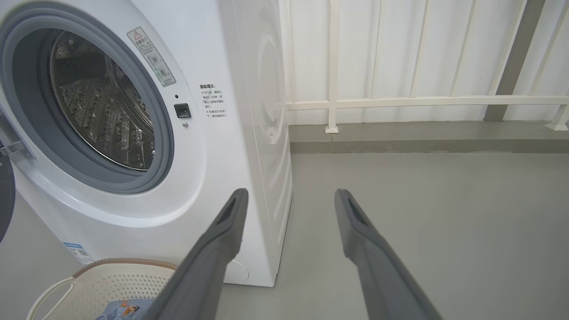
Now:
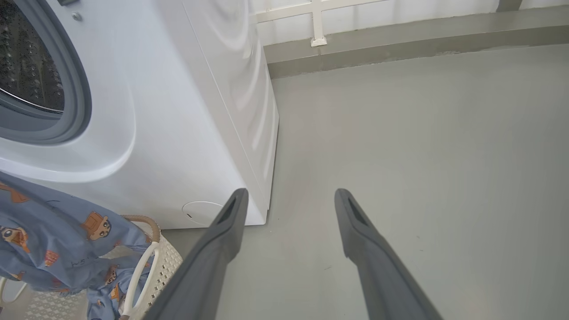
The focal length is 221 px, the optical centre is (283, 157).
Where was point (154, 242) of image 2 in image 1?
hidden
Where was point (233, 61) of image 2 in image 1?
[272, 151]
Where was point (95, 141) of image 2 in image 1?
[159, 195]
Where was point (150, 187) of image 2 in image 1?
[188, 237]
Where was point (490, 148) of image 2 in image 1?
[476, 240]
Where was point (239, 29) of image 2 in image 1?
[277, 127]
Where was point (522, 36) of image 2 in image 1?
[506, 144]
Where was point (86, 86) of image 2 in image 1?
[173, 159]
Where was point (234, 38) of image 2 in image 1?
[274, 134]
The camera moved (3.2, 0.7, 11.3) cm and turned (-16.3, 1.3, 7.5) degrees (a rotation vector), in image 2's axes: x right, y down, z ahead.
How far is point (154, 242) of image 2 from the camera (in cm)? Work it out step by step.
Same point in image 1: hidden, so can't triangulate
Estimated depth ≈ 34.9 cm
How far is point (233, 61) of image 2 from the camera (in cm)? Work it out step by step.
Same point in image 1: (272, 151)
Lens distortion: small
With the camera's turn undone = (272, 151) rotated by (16.3, -1.3, -7.5) degrees = (261, 88)
Disparity in x = 261 - 233 = 28 px
Pixels from centre = 261 - 283 = -22 px
Depth = (focal length * move right - pixels from centre * move ahead) / disparity = (221 * 3.2 - (-22) * 11.3) / 28 = (707.2 - (-248.6)) / 28 = 955.8 / 28 = 34.1 cm
